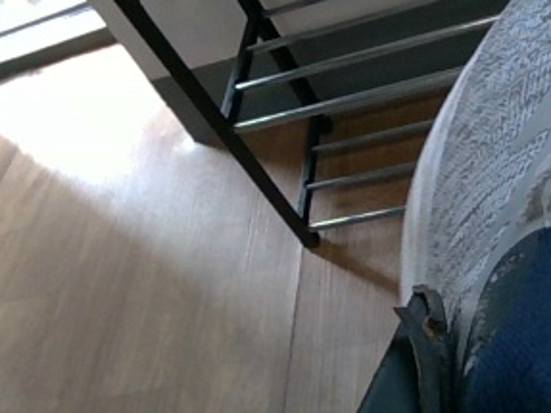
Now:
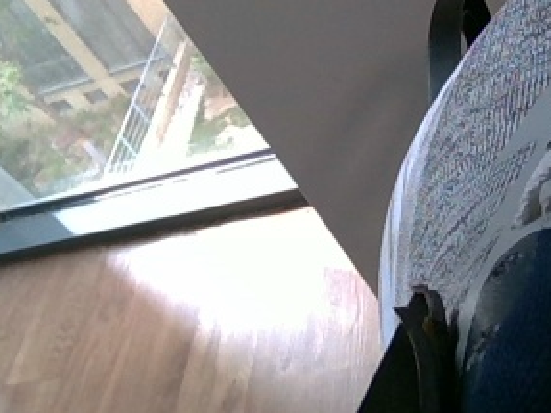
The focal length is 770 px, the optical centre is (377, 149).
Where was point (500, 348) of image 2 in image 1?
on the gripper
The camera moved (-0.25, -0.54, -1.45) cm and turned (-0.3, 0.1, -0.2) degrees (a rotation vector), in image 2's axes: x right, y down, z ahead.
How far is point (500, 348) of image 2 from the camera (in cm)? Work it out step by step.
Match in image 1: it moves with the camera, so can't triangulate
Estimated depth ≈ 6.9 cm
